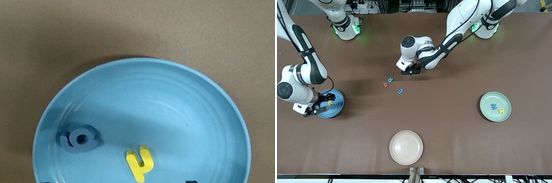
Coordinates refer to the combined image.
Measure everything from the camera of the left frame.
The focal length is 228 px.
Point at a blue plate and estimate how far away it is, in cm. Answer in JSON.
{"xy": [190, 113], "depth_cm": 21.3}
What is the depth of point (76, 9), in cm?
19.4
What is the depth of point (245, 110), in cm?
21.6
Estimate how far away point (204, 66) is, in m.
0.206
